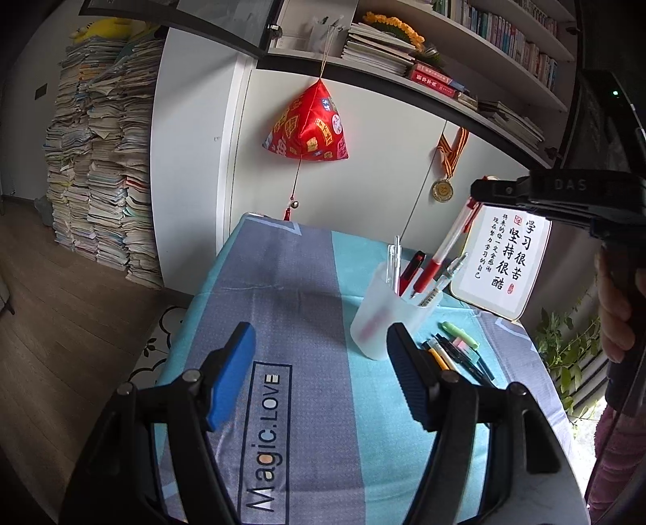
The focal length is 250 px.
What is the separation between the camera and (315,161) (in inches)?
24.01

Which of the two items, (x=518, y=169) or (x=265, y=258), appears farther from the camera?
(x=518, y=169)

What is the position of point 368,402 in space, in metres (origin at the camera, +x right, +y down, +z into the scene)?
(0.044, 0.140, 0.220)

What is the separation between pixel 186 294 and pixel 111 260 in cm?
49.0

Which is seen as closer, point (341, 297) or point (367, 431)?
point (367, 431)

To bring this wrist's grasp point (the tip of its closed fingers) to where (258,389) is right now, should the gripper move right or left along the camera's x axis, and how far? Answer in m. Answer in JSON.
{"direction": "left", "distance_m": 0.062}

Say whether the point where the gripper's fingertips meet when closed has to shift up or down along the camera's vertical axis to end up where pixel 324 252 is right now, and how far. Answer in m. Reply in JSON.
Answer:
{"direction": "up", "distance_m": 0.055}

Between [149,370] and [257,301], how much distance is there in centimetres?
64.9

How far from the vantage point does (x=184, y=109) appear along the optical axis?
1.500ft

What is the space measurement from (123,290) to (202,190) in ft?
2.12

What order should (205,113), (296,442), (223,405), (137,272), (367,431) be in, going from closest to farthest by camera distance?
(223,405) → (296,442) → (367,431) → (205,113) → (137,272)

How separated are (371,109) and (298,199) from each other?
31.8 cm

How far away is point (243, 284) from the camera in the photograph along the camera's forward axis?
310mm

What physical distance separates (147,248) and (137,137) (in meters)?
0.42

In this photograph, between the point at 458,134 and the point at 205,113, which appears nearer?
the point at 205,113

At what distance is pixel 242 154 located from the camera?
59.6 cm

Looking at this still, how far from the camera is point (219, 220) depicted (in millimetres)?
670

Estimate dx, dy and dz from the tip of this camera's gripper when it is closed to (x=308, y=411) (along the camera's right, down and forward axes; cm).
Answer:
(-1.5, 10.2, 6.9)

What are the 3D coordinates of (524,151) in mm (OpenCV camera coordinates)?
(657, -371, 552)

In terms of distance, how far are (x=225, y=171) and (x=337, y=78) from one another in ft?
1.26

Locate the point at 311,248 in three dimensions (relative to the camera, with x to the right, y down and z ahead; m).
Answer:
(-0.023, -0.025, 0.424)

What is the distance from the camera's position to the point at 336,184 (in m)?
0.65

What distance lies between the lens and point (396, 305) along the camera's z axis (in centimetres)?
22.1

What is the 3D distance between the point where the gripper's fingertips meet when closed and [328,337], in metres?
0.16

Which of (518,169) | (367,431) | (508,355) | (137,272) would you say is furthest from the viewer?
(137,272)

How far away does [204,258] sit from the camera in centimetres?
72.2

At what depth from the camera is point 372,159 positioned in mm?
604
